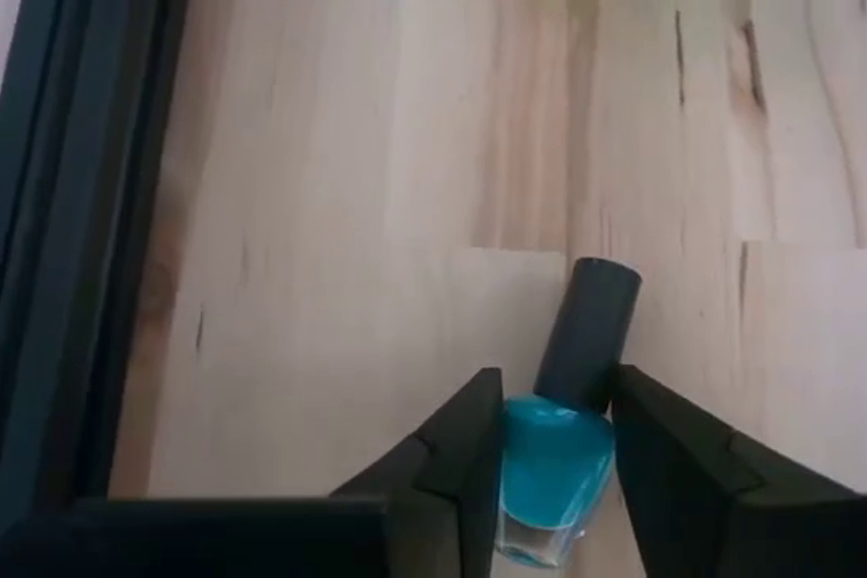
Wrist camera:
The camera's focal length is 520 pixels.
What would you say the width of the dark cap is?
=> 1.4 centimetres
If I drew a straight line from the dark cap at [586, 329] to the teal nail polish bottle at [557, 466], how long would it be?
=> 2.5 centimetres
